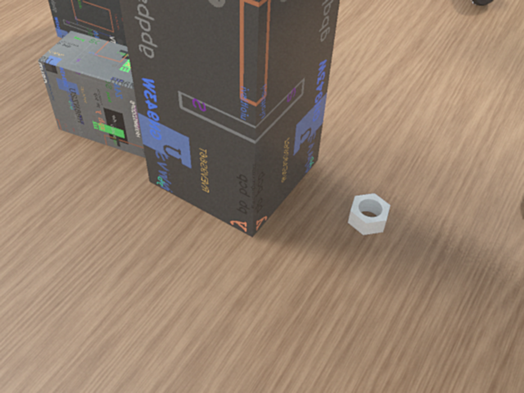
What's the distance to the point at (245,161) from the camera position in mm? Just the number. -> 277
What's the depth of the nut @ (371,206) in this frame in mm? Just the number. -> 327
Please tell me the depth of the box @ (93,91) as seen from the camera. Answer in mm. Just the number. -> 328
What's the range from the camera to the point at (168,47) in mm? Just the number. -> 256
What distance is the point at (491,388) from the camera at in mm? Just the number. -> 264
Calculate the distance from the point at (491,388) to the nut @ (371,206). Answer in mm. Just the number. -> 109
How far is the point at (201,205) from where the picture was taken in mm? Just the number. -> 324
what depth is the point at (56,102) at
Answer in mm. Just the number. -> 348
